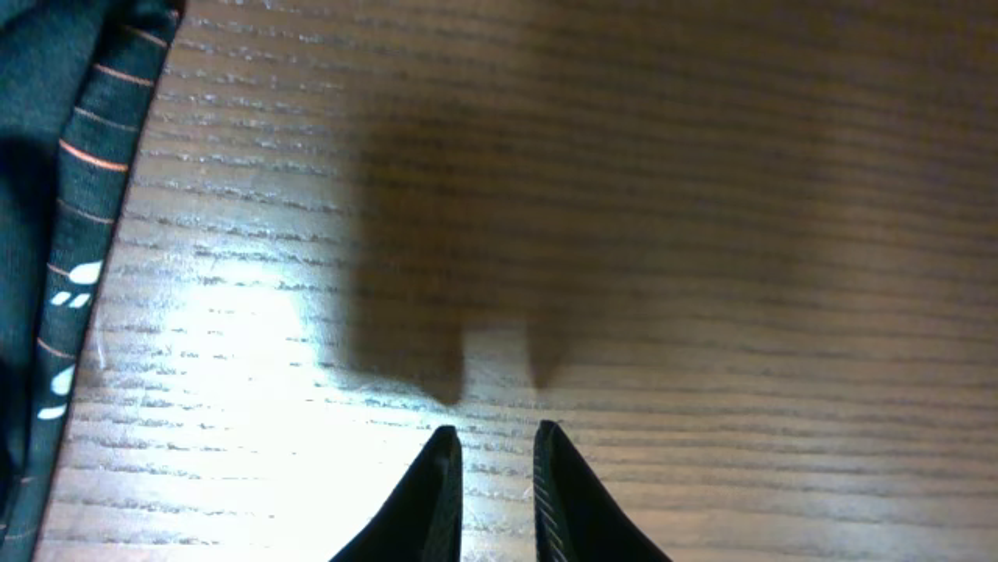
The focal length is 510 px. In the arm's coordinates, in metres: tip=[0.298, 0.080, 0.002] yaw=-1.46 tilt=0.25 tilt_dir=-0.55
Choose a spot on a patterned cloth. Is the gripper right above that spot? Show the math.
Patterned cloth: at (81, 47)
Going straight down, the gripper lands at: (482, 422)
Offset right in the picture ≈ -0.065 m
Offset up in the picture ≈ 0.073 m
Picture right, in the arm's axes = (cos(yaw), sin(yaw)) = (cos(-1.46), sin(-1.46)) = (0.111, -0.994)
Picture up, in the arm's axes = (-sin(yaw), cos(yaw)) = (0.994, 0.111)
Move = offset right × picture right + offset up × picture up = -0.065 × (0.111, -0.994) + 0.073 × (0.994, 0.111) = (0.065, 0.073) m
Target = tip + move = (0.298, 0.080) + (0.065, 0.073) = (0.363, 0.153) m
Distance to move = √(0.065² + 0.073²) = 0.098 m
Lined up (within 0.02 m)? 0.098 ≥ 0.02, so no
